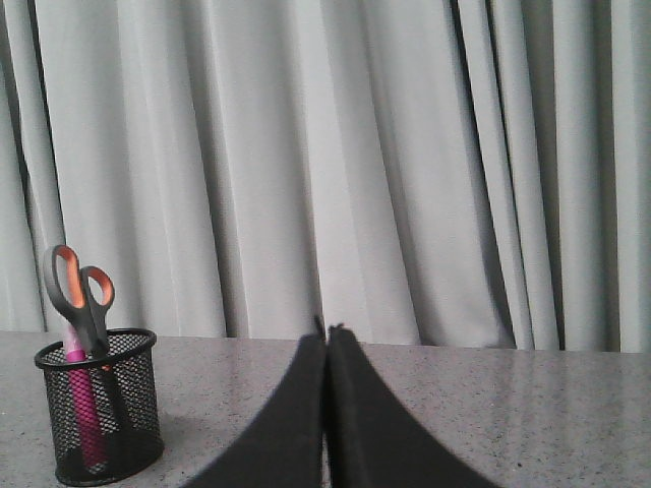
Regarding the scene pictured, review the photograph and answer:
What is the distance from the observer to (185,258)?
2.413 ft

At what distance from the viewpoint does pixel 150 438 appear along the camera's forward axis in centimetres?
40.8

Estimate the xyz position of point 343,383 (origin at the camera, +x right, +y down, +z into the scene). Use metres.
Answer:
(0.002, 0.027, 0.088)

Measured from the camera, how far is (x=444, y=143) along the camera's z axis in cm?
63.3

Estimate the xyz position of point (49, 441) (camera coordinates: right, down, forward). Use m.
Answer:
(-0.251, 0.187, 0.451)

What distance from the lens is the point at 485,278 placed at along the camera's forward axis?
64.4cm

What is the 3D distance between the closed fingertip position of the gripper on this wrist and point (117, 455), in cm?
35.1

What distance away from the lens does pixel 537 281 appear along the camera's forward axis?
584mm

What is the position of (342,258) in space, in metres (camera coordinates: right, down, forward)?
(0.017, 0.034, 0.667)

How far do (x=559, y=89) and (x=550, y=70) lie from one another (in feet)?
0.099

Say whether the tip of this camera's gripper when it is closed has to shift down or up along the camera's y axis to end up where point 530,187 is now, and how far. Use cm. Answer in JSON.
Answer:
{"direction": "up", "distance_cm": 8.4}

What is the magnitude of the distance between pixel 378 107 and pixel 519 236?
241mm

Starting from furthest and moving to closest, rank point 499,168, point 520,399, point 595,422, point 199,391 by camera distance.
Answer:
point 499,168 > point 199,391 > point 520,399 > point 595,422

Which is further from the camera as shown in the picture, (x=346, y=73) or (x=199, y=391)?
(x=346, y=73)

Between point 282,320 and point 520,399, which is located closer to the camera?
point 520,399

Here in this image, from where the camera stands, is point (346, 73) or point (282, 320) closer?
point (346, 73)

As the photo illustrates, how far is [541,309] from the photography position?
1.923 ft

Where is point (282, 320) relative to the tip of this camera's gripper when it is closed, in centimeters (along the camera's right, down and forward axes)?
(-6.8, 9.3, 59.6)

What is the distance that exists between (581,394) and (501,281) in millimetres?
197

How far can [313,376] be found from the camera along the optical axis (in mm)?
90

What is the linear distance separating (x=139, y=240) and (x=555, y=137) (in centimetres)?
62.6

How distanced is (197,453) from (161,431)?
6.3 cm

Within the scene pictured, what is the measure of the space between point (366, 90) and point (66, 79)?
0.464 metres

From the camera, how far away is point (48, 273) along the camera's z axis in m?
0.411

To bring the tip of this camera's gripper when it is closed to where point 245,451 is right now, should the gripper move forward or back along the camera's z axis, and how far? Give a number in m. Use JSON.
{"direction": "back", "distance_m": 0.049}

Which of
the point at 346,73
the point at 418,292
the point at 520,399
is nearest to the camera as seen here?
the point at 520,399

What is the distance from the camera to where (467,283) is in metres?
0.655
